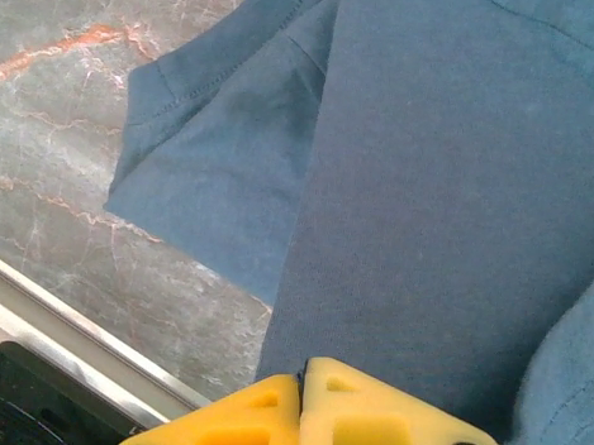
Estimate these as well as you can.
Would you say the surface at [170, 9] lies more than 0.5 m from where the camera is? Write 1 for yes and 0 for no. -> 0
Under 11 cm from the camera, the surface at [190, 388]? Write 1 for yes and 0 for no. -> 0
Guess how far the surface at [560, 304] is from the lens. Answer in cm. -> Its depth is about 17.4 cm.
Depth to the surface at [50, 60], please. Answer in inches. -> 8.0 in.
